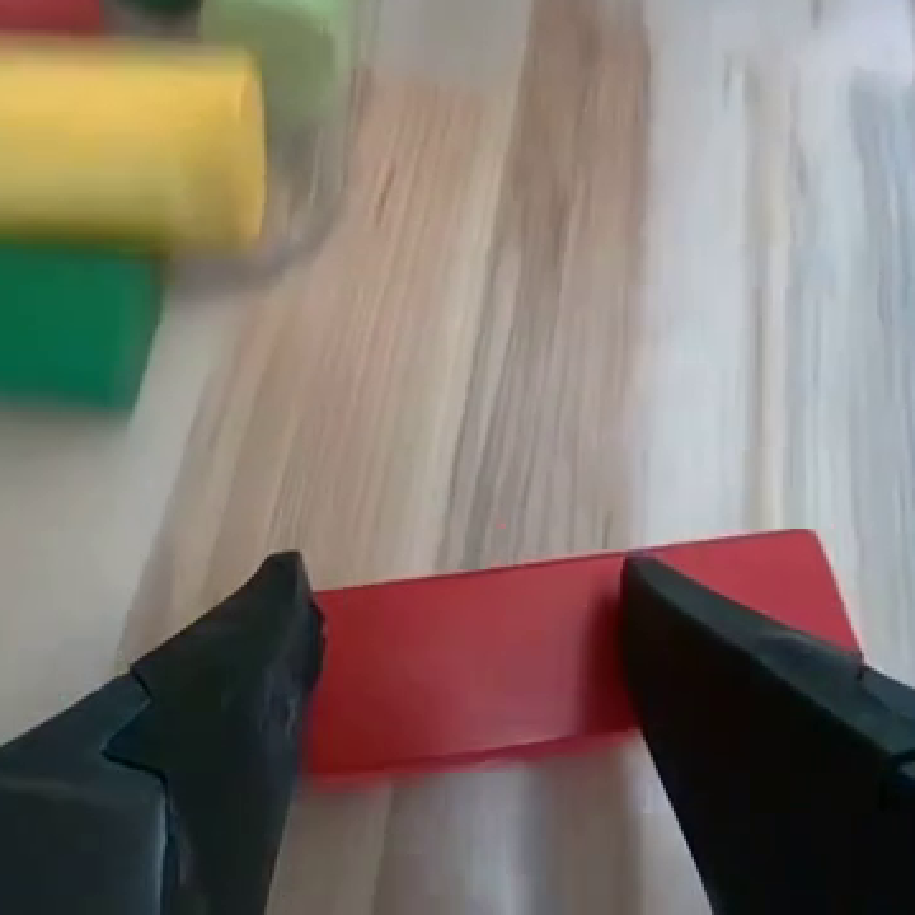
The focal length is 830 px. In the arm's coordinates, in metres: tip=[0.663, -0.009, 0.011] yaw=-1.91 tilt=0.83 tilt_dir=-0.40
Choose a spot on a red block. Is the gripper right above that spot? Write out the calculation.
Red block: at (466, 662)
Going straight down, the gripper lands at: (474, 604)
Gap right in the image ≈ -0.001 m
Gap up in the image ≈ -0.008 m
Image right, in the arm's axes = (cos(yaw), sin(yaw)) = (cos(-1.91), sin(-1.91)) = (-0.333, -0.943)
Image up, in the arm's axes = (-sin(yaw), cos(yaw)) = (0.943, -0.333)
Move = gap right * image right + gap up * image up = -0.001 * (-0.333, -0.943) + (-0.008) * (0.943, -0.333) = (-0.007, 0.004) m
New position = tip + move = (0.663, -0.009) + (-0.007, 0.004) = (0.656, -0.005) m
Distance to move = sqrt((-0.007)^2 + 0.004^2) = 0.008 m
Lined up (within 0.02 m)? 0.008 < 0.02, so yes
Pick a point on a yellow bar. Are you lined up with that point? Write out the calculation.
Yellow bar: at (19, 135)
Going straight down, the gripper lands at: (474, 604)
Gap right in the image ≈ -0.067 m
Gap up in the image ≈ 0.066 m
Image right, in the arm's axes = (cos(yaw), sin(yaw)) = (cos(-1.91), sin(-1.91)) = (-0.333, -0.943)
Image up, in the arm's axes = (-sin(yaw), cos(yaw)) = (0.943, -0.333)
Move = gap right * image right + gap up * image up = -0.067 * (-0.333, -0.943) + 0.066 * (0.943, -0.333) = (0.085, 0.041) m
New position = tip + move = (0.663, -0.009) + (0.085, 0.041) = (0.748, 0.032) m
Distance to move = sqrt(0.085^2 + 0.041^2) = 0.094 m
Lined up (within 0.02 m)? 0.094 >= 0.02, so no
